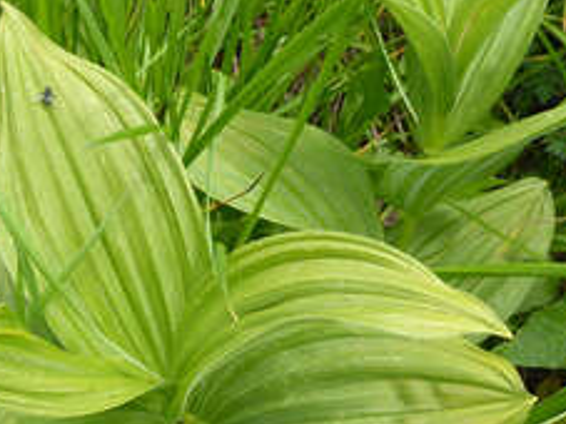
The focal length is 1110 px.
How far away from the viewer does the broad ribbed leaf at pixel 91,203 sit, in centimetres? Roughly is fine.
From where the picture was taken, the broad ribbed leaf at pixel 91,203 is about 47 cm away.
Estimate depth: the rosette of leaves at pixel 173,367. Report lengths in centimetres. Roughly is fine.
The distance from the camera to the rosette of leaves at pixel 173,367 is 47 cm.
